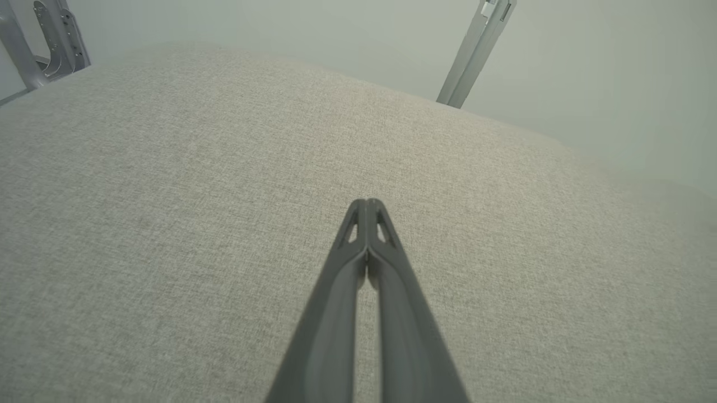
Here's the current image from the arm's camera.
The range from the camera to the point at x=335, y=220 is 19.3 cm.
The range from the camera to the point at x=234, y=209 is 18.1 cm.
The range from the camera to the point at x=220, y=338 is 13.3 cm.
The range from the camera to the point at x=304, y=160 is 22.8 cm.
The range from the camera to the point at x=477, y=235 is 21.3 cm.
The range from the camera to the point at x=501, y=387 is 14.6 cm.
